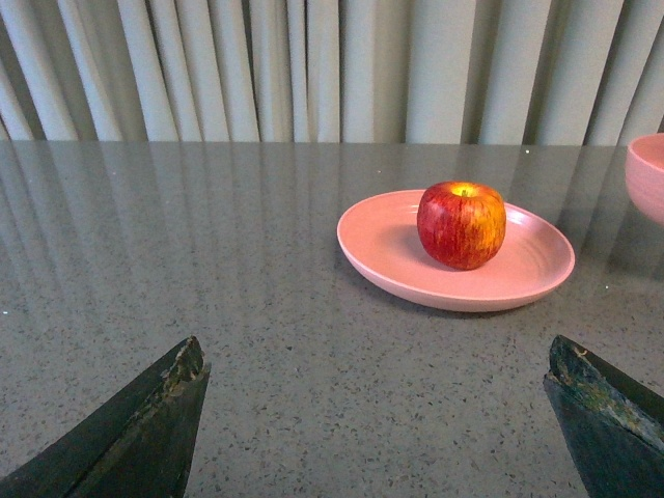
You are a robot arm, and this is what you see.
the shallow pink plate at 377,230 separation from fingertips ... 30.1 cm
side offset the apple at 462,217 ... 8.9 cm right
fingertip distance (the bowl at 644,163) ... 31.3 cm
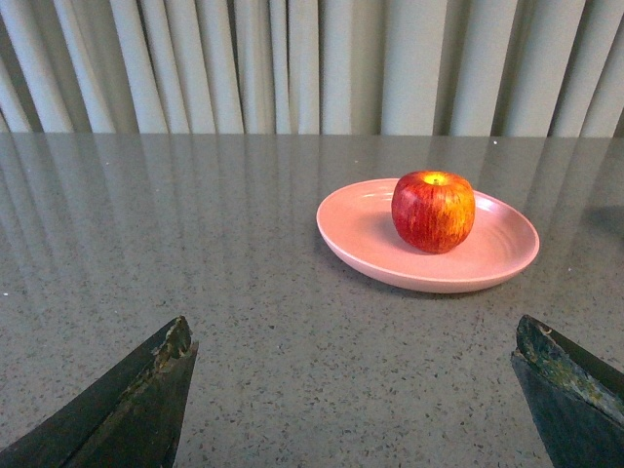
the apple at 434,209 separation from fingertips ... 23.2 cm
side offset the shallow pink plate at 354,218 ... 3.5 cm right
